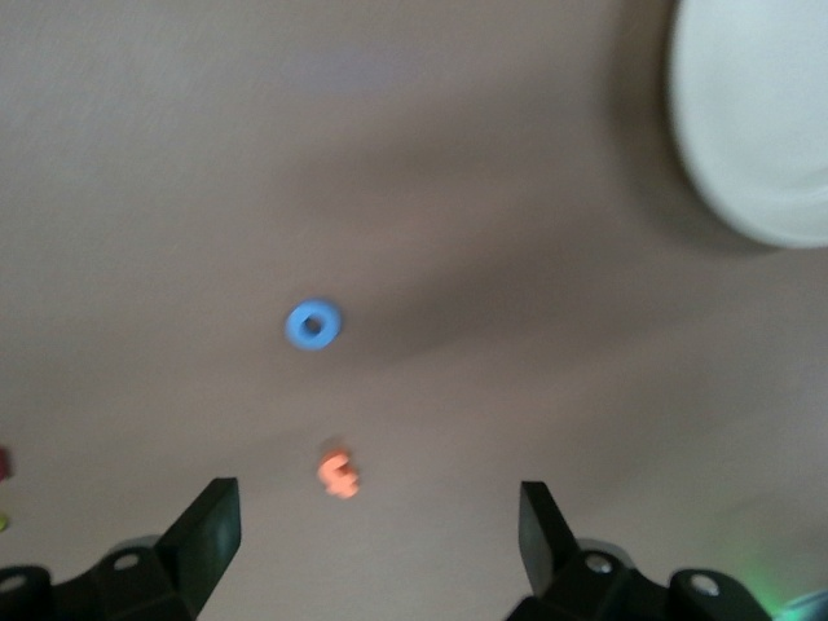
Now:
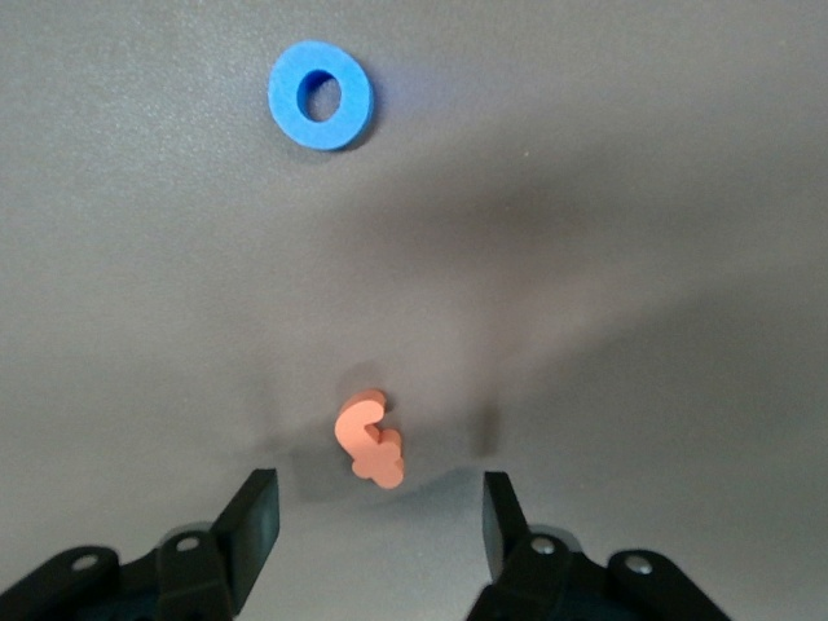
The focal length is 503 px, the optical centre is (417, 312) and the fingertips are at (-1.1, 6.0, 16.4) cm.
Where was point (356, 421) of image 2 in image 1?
[330, 467]
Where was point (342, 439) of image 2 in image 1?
[322, 476]
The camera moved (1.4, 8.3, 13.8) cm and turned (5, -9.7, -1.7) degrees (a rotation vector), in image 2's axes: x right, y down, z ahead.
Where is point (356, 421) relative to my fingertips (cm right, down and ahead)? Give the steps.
In image 1: (330, 467)
Lens distortion: small
With the camera's turn undone = (330, 467) rotated by (-5, 9.7, 1.7) degrees = (409, 512)
Shift in y = 512 - 421 = 91 px
Pixels from centre = 512 - 312 = 200 px
Depth = (focal length * move down - pixels from centre * move ahead) / shift = (503 * 8.3 - 200 * 13.8) / 91 = (4174.9 - 2760) / 91 = 1414.9 / 91 = 15.5 cm
Right of the camera = (x - centre x) * depth / focal length = (356 - 417) * 15.5 / 503 = -1.9 cm
Down from the camera = (y - centre y) * depth / focal length = (421 - 312) * 15.5 / 503 = 3.4 cm
Offset = (right, down, depth) - fingertips = (-1.9, 3.4, 15.5) - (-1.1, 6.0, 16.4) = (-0.8, -2.6, -0.9) cm
If I closed now, would that point be between the fingertips? no
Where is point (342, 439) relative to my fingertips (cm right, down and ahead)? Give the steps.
In image 1: (322, 476)
Lens distortion: small
With the camera's turn undone = (322, 476) rotated by (-5, 9.7, 1.7) degrees = (401, 521)
Shift in y = 521 - 439 = 82 px
Pixels from centre = 521 - 312 = 209 px
Depth = (focal length * move down - pixels from centre * move ahead) / shift = (503 * 8.3 - 209 * 13.8) / 82 = (4174.9 - 2884.2) / 82 = 1290.7 / 82 = 15.7 cm
Right of the camera = (x - centre x) * depth / focal length = (342 - 417) * 15.7 / 503 = -2.3 cm
Down from the camera = (y - centre y) * depth / focal length = (439 - 312) * 15.7 / 503 = 4.0 cm
Offset = (right, down, depth) - fingertips = (-2.3, 4.0, 15.7) - (-1.1, 6.0, 16.4) = (-1.2, -2.0, -0.7) cm
If I closed now, would that point be between the fingertips? no
